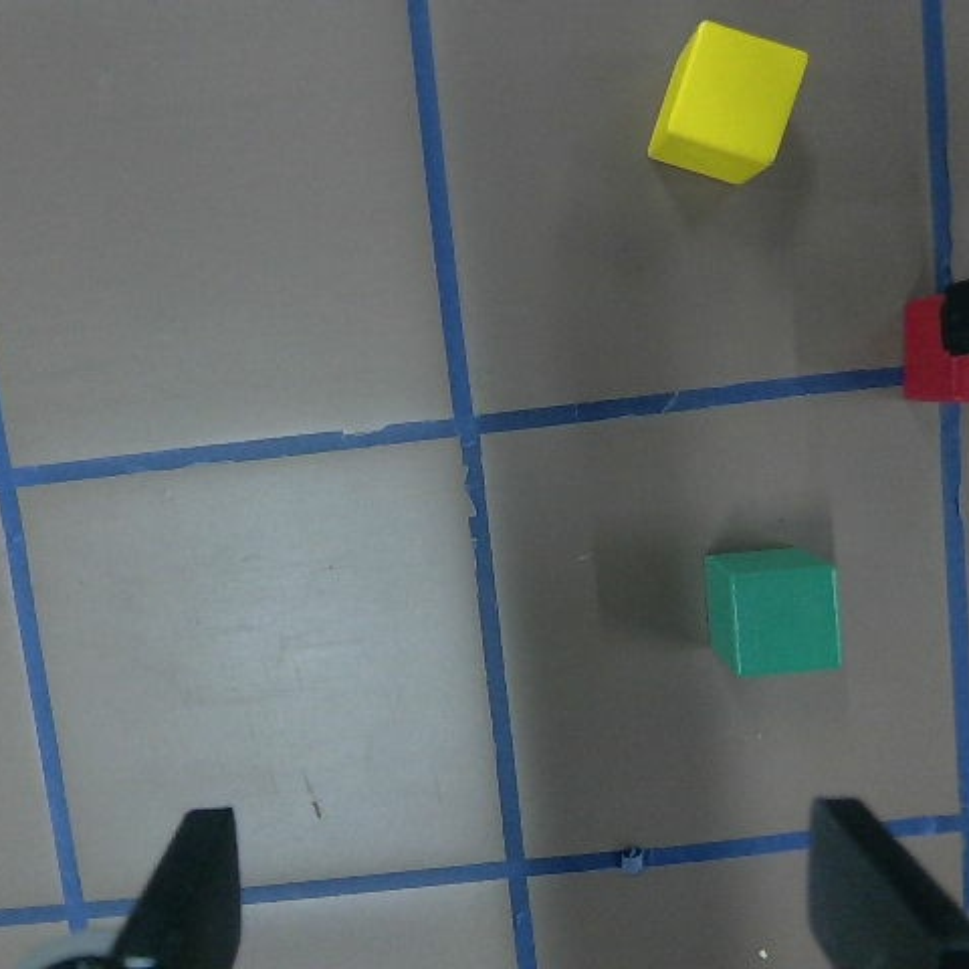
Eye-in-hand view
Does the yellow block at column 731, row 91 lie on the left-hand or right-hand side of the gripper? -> Pretty sure it's right.
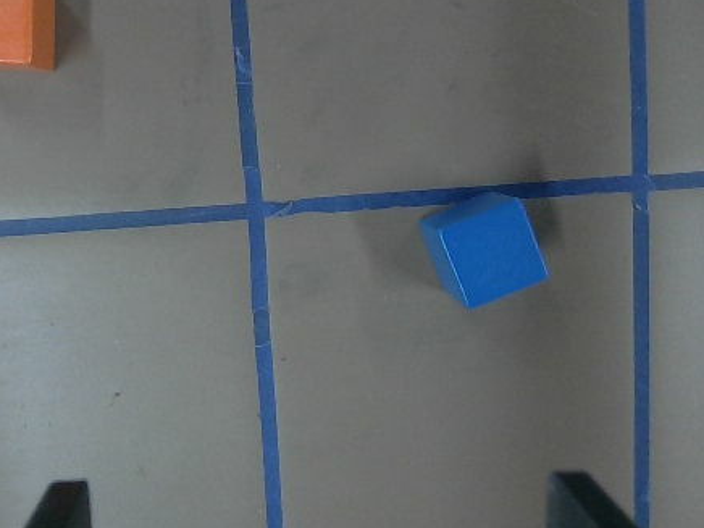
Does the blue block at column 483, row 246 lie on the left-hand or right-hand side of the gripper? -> Pretty sure it's right.
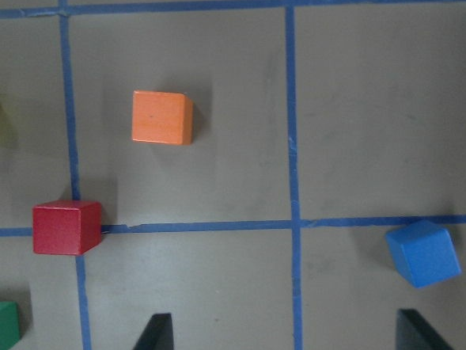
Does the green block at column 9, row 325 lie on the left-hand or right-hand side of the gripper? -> Pretty sure it's left.
